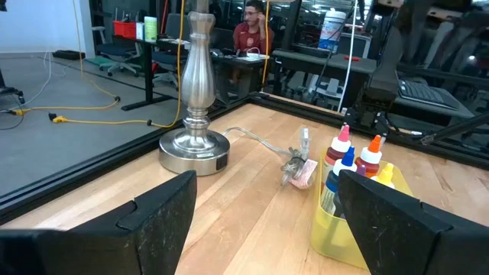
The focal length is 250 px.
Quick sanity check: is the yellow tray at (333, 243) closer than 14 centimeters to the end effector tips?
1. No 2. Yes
1.

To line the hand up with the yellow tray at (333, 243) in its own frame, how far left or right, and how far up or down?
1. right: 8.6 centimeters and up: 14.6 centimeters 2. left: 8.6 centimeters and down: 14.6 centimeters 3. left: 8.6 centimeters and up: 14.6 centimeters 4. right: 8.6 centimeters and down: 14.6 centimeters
4.

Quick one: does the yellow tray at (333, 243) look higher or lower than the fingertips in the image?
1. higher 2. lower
2.

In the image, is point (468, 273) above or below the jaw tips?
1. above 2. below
2.

